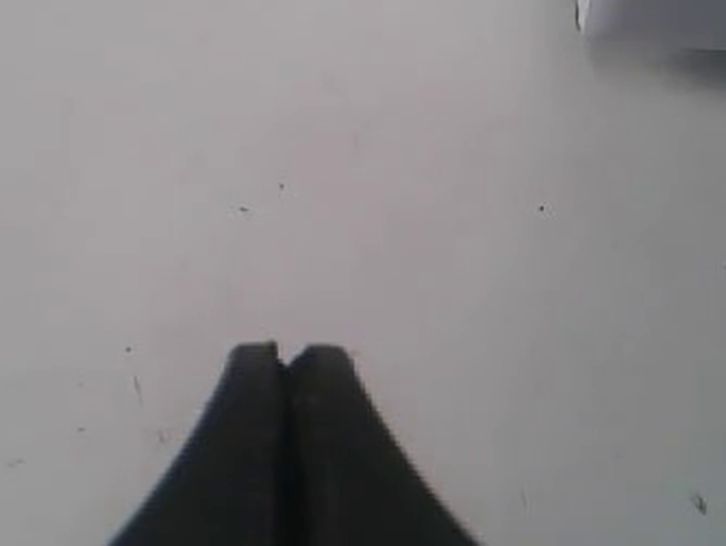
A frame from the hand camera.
For this image, determine the depth of point (20, 77). Report lengths in meters. Leave out the unit.
0.364
how about point (196, 405), is it farther than 0.14 meters from the camera
Yes.
How far from point (196, 405) is point (68, 303) (meters)? Leave out the unit.
0.051
How far away from the viewer does point (635, 364) sit (meters)? Leave out the unit.
0.293
